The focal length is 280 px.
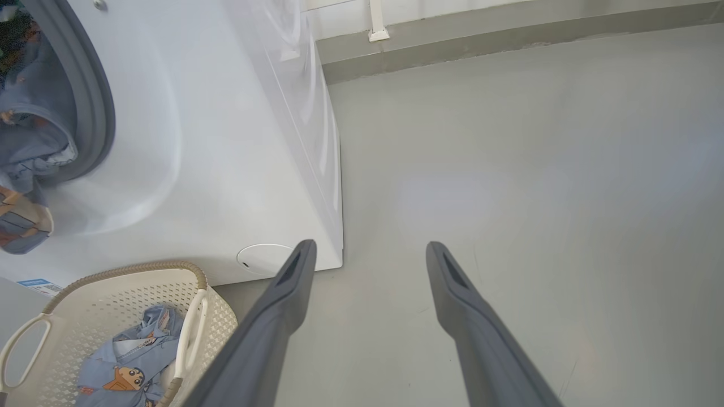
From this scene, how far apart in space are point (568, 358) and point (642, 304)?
14.0 centimetres

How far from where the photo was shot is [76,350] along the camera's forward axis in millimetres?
399

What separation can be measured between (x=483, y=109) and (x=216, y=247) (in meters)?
0.680

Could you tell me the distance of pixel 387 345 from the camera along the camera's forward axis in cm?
40.0

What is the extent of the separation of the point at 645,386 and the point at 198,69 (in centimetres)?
58.1

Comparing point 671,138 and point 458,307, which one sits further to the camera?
point 671,138

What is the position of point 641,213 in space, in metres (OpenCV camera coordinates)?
(0.476, 0.017, 0.457)

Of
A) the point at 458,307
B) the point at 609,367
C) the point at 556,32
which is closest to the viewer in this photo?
the point at 458,307

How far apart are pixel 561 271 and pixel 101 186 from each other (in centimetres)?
63.4

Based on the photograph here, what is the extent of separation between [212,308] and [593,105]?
890 millimetres

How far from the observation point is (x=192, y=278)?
0.410 meters

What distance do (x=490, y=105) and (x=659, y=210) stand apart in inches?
16.24

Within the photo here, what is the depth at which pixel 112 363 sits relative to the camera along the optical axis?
38.8cm

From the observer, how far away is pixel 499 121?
0.671m

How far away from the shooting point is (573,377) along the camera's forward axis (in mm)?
337

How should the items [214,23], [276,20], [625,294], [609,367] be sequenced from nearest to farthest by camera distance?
[214,23] → [276,20] → [609,367] → [625,294]

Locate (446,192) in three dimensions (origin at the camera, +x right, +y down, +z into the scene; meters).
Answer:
(0.169, -0.021, 0.559)

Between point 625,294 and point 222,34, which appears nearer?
point 222,34

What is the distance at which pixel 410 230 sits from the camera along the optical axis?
51.6 cm

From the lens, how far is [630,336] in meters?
0.352

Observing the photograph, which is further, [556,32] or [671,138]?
[556,32]

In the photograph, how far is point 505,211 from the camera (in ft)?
1.667

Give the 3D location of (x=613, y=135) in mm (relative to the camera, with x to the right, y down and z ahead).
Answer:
(536, -144, 577)
